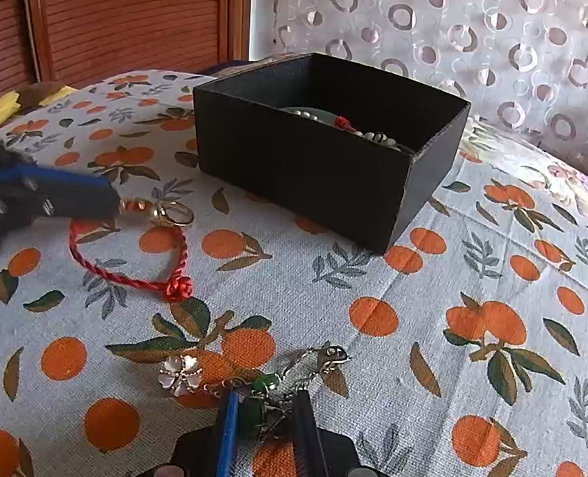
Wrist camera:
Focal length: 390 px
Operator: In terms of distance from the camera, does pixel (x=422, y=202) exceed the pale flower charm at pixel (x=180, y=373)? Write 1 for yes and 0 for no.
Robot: 1
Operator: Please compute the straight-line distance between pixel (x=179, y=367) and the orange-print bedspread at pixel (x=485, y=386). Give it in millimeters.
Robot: Roughly 120 mm in a straight line.
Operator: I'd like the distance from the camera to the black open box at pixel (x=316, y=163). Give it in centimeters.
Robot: 17.9 cm, roughly.
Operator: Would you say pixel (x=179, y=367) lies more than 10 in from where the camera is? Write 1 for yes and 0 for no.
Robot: 0
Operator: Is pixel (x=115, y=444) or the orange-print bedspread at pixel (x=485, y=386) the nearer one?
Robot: That's pixel (x=115, y=444).
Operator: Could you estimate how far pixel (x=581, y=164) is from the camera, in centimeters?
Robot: The camera is 159.8 cm from pixel (x=581, y=164).
